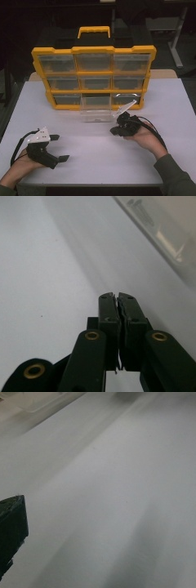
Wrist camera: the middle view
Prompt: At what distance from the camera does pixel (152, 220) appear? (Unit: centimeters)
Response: About 16.5cm.

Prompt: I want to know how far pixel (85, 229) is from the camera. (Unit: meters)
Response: About 0.170m.

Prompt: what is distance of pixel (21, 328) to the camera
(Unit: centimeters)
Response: About 14.2cm.

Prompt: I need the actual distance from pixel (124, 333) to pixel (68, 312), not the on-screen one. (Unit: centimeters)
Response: About 7.3cm.

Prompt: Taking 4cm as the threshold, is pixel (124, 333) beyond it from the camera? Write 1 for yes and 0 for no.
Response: 1

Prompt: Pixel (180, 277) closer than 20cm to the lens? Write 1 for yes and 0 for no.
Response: 1

